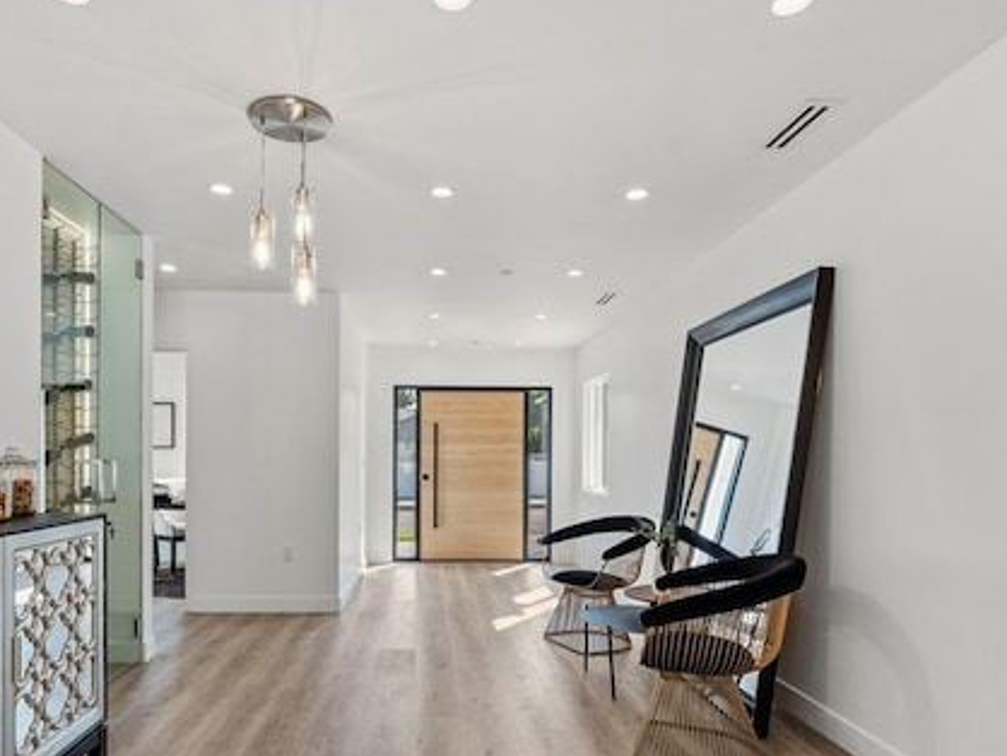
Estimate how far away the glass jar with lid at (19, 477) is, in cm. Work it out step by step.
Edge pixels: (15, 447), (27, 516)
True size ≈ 25.9 cm
Size in the image = √((27 - 15)² + (516 - 447)²) = 70 px
Focal length ≈ 680 px
Distance = focal length × true size / size in the image = 680 × 25.9 / 70 = 251.6 cm
